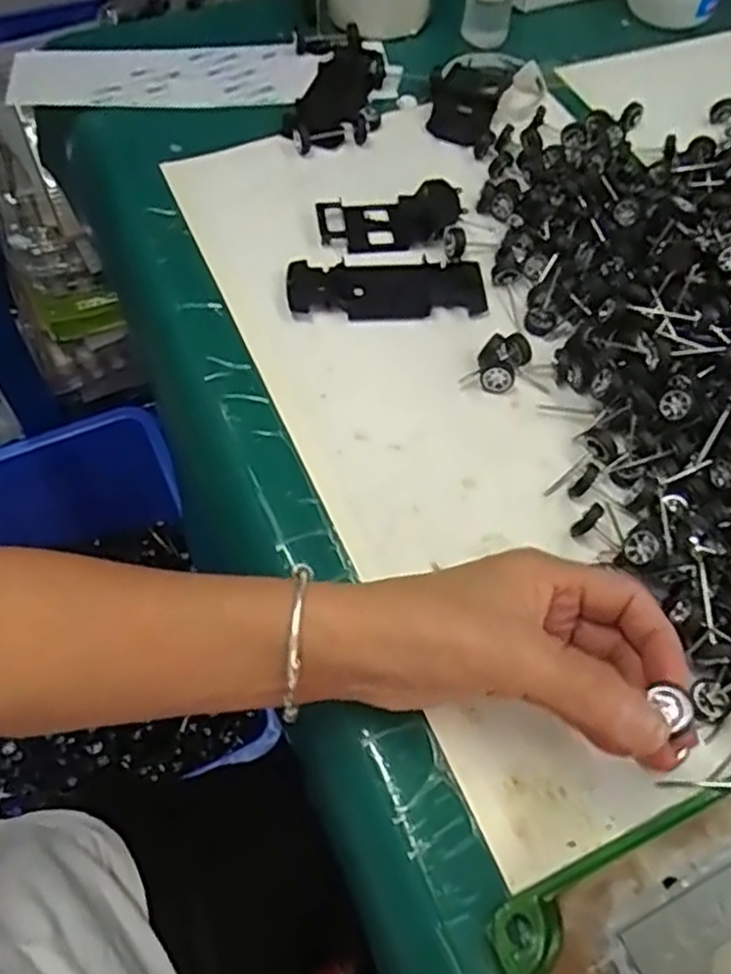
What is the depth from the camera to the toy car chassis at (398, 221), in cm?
50.8
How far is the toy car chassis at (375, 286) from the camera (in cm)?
47.9
